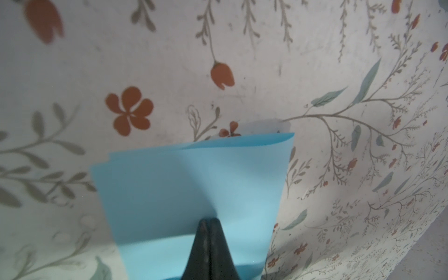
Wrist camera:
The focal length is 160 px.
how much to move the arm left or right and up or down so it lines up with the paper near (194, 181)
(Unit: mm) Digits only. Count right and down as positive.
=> -8, -34
